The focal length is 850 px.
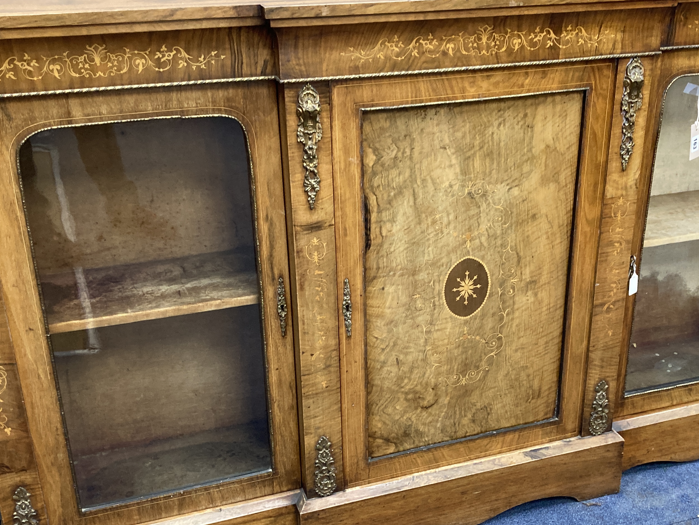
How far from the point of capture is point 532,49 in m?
1.77

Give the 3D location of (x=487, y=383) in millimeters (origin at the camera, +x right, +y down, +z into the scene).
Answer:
(339, 297, 2052)

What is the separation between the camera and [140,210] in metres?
1.77

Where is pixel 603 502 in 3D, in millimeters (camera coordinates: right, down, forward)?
(683, 646, 2224)

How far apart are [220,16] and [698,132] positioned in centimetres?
124

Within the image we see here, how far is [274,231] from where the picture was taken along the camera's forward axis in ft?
5.88

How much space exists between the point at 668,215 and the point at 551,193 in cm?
46

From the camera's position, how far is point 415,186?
1.82 m

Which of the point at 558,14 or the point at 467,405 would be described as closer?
the point at 558,14

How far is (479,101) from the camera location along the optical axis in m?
1.79

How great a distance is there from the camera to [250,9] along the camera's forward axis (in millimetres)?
1580

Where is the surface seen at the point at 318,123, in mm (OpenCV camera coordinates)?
(-60, -274, 1694)

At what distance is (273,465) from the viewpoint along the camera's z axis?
199 cm

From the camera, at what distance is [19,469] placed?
5.98ft

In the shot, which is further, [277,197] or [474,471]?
[474,471]

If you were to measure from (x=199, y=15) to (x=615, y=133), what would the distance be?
95 centimetres

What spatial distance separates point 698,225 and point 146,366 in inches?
56.5

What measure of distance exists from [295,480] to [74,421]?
0.52 m

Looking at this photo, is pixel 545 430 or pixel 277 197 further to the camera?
pixel 545 430

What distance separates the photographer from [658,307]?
228 cm

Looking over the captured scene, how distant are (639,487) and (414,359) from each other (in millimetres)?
821
